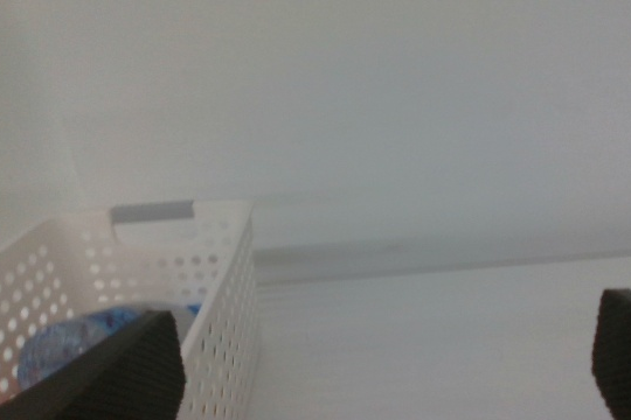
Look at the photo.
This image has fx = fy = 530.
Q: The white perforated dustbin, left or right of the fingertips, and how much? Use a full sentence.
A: The lateral move that lines the hand up with the white perforated dustbin is 23.9 cm to the left.
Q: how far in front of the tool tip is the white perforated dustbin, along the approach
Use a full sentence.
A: Depth-wise, along the approach, the white perforated dustbin lies in front of the fingers by 32.8 cm.
